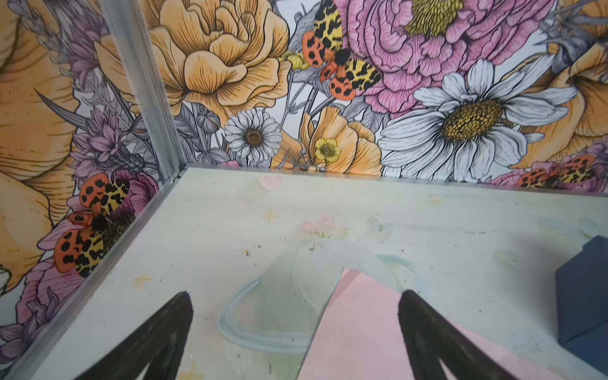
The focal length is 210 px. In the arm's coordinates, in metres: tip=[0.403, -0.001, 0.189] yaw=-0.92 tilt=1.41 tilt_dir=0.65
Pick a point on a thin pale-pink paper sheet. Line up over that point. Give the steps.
Thin pale-pink paper sheet: at (357, 347)
Where the gripper would land: below the picture
Gap right in the picture ≈ 0.078 m
Gap up in the picture ≈ 0.046 m
Picture right, in the arm's axes = (cos(yaw), sin(yaw)) = (cos(-0.92), sin(-0.92)) = (0.606, -0.796)
Picture up, in the arm's axes = (-sin(yaw), cos(yaw)) = (0.796, 0.606)
Move = gap right * picture right + gap up * picture up = 0.078 * (0.606, -0.796) + 0.046 * (0.796, 0.606) = (0.084, -0.034) m
New position = tip + move = (0.403, -0.001) + (0.084, -0.034) = (0.487, -0.035) m
Distance to move = sqrt(0.084^2 + (-0.034)^2) = 0.091 m
Lined up before the move (within 0.02 m)? 0.091 >= 0.02, so no
